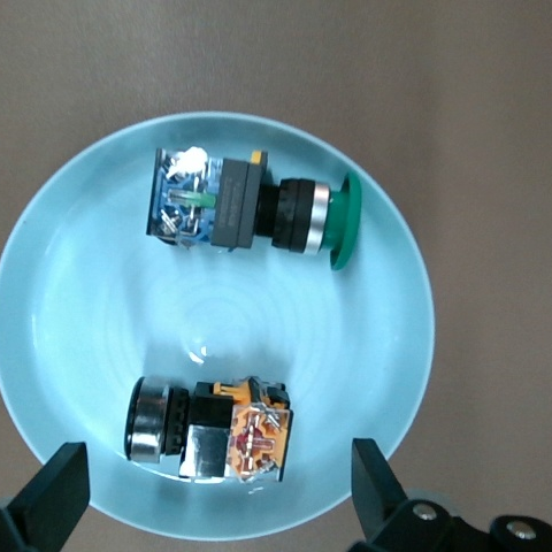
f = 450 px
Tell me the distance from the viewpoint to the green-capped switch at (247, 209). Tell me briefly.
The camera is 167 mm from the green-capped switch at (247, 209).
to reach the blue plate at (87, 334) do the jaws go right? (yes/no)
no
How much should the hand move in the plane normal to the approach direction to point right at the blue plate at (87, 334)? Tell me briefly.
You'd move 64 mm left and 34 mm up.
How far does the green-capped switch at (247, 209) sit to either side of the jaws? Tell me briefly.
Roughly 9 mm right for the green-capped switch at (247, 209).
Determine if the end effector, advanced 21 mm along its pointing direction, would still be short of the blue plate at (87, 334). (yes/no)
yes
